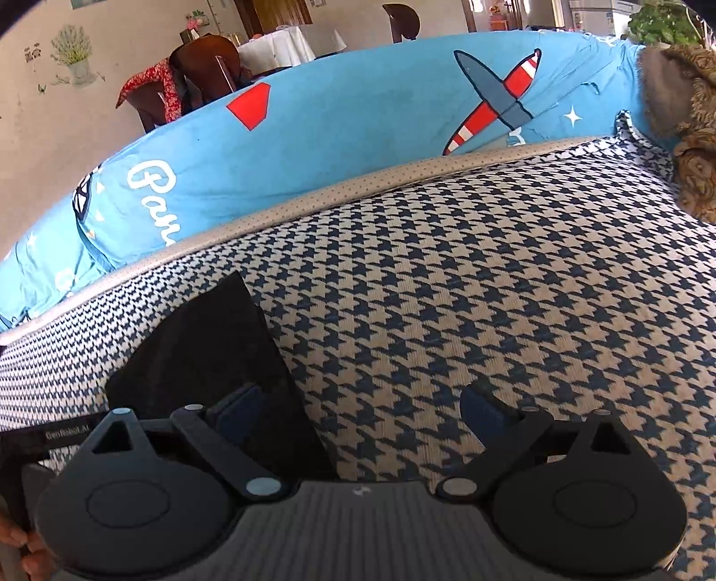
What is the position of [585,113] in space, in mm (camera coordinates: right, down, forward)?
(313, -275, 324)

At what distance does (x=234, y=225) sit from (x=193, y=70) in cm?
130.0

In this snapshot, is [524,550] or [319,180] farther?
[319,180]

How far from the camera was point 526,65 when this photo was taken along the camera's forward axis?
0.994 ft

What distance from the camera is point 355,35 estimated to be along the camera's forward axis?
239.4cm

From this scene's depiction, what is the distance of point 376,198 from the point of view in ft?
1.211

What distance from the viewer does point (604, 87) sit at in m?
0.292

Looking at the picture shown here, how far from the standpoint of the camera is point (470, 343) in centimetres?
21.1

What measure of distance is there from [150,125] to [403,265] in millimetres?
1924

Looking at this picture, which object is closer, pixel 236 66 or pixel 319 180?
pixel 319 180

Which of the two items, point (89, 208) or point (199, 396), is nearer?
point (199, 396)

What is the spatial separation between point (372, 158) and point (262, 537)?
40.1 centimetres

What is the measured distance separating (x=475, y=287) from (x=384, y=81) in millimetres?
278

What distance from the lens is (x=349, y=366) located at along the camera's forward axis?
228 millimetres

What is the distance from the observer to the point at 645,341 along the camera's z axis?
0.163m

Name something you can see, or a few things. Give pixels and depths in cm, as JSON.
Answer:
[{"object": "table", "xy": [278, 45], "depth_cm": 132.1}]

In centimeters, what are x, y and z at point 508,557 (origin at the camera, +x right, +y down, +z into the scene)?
(2.3, 3.8, 3.7)

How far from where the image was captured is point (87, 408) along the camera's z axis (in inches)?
10.81
